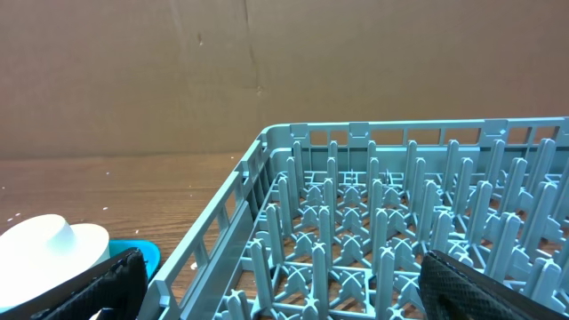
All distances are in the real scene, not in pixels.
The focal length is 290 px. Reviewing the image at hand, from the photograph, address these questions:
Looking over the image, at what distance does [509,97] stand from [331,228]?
474 mm

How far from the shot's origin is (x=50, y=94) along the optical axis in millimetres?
662

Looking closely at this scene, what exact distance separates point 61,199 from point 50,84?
29.3 centimetres

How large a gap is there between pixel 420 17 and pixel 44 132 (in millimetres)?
879

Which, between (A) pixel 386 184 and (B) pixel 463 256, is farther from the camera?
(A) pixel 386 184

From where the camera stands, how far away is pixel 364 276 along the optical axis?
0.945 ft

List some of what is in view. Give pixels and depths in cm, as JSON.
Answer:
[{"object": "upturned bowl", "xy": [49, 244], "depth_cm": 28.6}]

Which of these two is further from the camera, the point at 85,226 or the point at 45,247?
the point at 85,226

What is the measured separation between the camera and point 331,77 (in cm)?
56.0

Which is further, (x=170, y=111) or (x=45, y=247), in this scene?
(x=170, y=111)

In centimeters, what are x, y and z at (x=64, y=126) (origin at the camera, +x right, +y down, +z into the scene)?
(-53.1, -7.9, 69.8)

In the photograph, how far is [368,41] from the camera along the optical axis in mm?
522

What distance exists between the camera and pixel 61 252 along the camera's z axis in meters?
0.294

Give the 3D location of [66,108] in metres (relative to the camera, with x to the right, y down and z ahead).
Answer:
(-0.508, -0.120, 0.673)

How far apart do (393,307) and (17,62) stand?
86.0cm

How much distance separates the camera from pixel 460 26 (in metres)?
0.493

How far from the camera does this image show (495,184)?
0.391 meters

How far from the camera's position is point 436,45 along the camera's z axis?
511 millimetres
